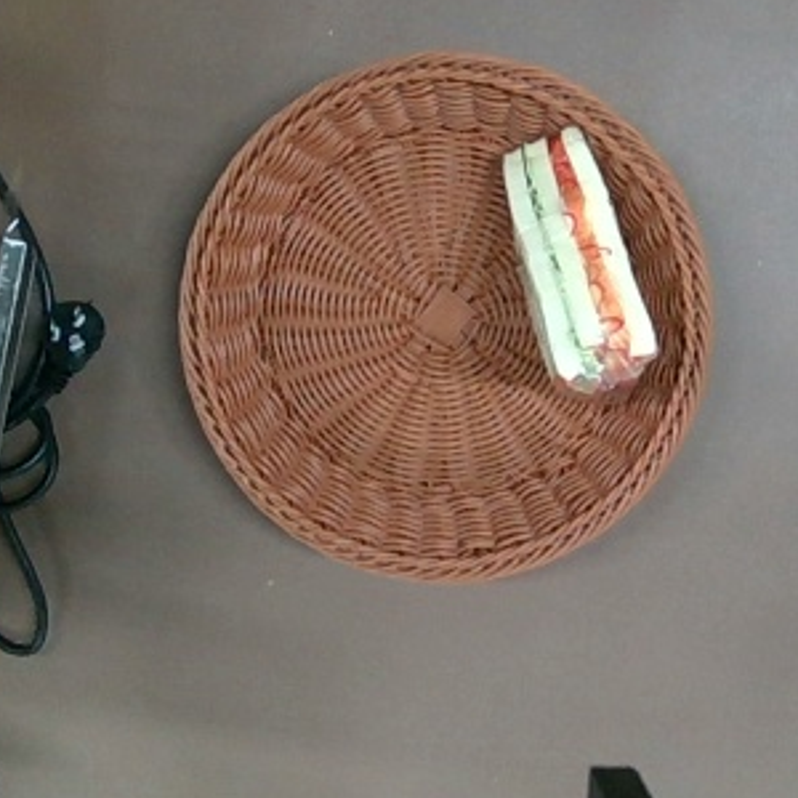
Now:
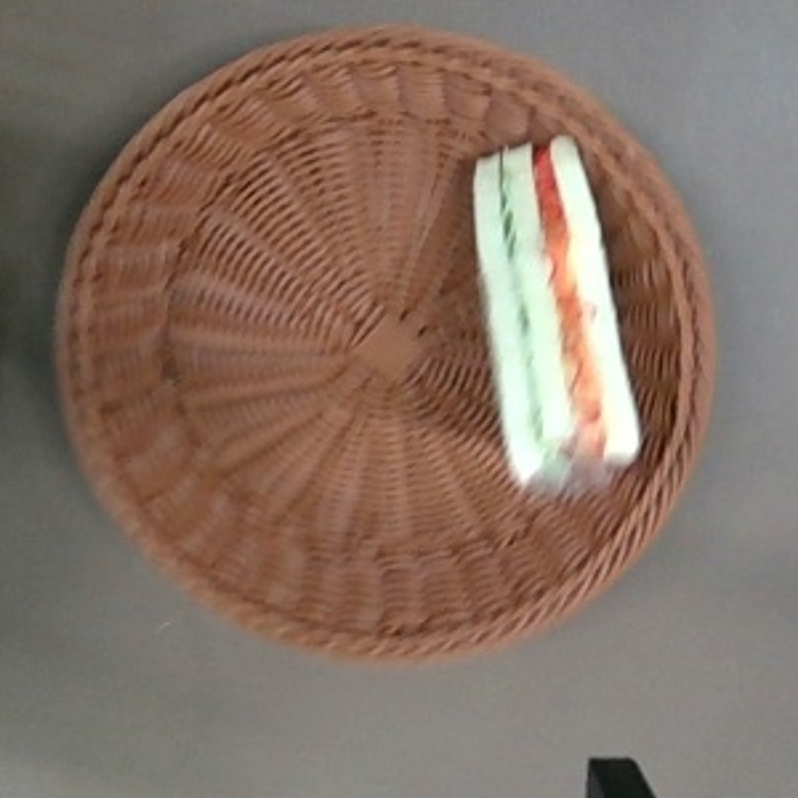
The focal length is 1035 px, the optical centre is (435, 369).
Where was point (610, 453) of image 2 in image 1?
[635, 353]
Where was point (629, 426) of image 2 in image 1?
[647, 333]
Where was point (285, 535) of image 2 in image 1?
[370, 487]
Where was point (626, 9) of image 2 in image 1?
[609, 30]
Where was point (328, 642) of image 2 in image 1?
[415, 567]
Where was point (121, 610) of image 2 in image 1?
[232, 571]
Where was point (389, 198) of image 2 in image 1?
[435, 193]
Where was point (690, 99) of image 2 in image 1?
[668, 96]
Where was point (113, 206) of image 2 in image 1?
[220, 212]
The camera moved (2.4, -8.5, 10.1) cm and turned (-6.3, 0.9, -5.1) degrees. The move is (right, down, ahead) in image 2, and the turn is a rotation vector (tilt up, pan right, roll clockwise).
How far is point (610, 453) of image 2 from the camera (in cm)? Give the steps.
Same point in image 1: (635, 353)
Lens distortion: small
With the camera's turn undone = (635, 353) rotated by (6.3, -0.9, 5.1) degrees = (625, 256)
Parallax in y = 256 − 453 = -197 px
Pixels from centre = 256 − 369 = -113 px
Depth = (focal length × move down − pixels from centre × move ahead) / parallax = (1035 × (-8.5) − (-113) × 10.1) / (-197) = (-8797.5 − (-1141.3)) / (-197) = -7656.2 / (-197) = 38.9 cm
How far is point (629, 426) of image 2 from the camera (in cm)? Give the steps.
Same point in image 1: (647, 333)
Lens distortion: small
With the camera's turn undone = (647, 333) rotated by (6.3, -0.9, 5.1) degrees = (639, 237)
Parallax in y = 237 − 426 = -189 px
Pixels from centre = 237 − 369 = -132 px
Depth = (focal length × move down − pixels from centre × move ahead) / parallax = (1035 × (-8.5) − (-132) × 10.1) / (-189) = (-8797.5 − (-1333.2)) / (-189) = -7464.3 / (-189) = 39.5 cm
